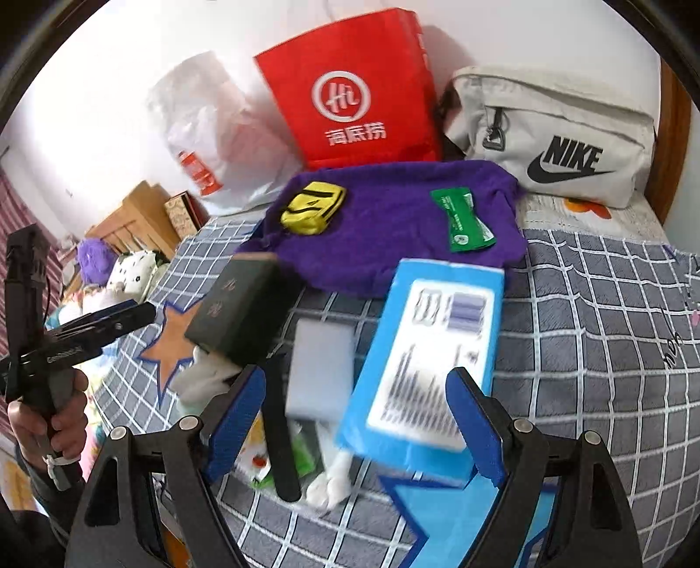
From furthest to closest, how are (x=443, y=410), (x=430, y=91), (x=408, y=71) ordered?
1. (x=430, y=91)
2. (x=408, y=71)
3. (x=443, y=410)

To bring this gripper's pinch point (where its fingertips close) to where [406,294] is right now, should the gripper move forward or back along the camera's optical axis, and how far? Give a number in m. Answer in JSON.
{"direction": "forward", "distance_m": 0.073}

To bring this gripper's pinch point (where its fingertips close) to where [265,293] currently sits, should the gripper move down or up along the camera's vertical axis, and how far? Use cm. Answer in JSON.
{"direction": "up", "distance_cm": 4.1}

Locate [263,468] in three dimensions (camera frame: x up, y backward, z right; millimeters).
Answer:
(-134, -172, -72)

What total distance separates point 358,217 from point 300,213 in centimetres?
8.3

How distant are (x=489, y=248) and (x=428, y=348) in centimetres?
16.0

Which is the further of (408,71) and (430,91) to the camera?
(430,91)

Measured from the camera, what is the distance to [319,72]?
277mm

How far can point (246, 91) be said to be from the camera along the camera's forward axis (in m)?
0.41

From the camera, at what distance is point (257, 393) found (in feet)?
0.33

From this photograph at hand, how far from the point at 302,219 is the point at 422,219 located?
15.7 centimetres

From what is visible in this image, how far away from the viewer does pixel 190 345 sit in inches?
12.69

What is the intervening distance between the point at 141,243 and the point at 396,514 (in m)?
1.44

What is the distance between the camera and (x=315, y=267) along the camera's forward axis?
0.930 feet

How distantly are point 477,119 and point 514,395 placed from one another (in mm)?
346

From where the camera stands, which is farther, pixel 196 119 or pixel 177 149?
pixel 177 149

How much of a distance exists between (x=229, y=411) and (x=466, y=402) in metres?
0.08

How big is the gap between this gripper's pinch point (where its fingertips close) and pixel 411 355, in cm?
5.7

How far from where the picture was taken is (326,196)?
38.7 cm

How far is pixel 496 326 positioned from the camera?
167 millimetres

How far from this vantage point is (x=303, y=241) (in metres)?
0.36

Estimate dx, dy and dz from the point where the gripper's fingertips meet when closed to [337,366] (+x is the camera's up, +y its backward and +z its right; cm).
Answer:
(-1.9, -8.4, -1.6)

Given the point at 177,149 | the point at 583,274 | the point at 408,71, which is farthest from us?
the point at 177,149

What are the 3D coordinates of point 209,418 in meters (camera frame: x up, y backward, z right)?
(-0.039, -0.072, -0.047)

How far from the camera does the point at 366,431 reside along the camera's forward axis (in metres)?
0.15

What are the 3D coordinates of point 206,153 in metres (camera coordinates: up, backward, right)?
(0.236, -0.347, -0.244)

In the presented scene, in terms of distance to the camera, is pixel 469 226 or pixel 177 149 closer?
pixel 469 226
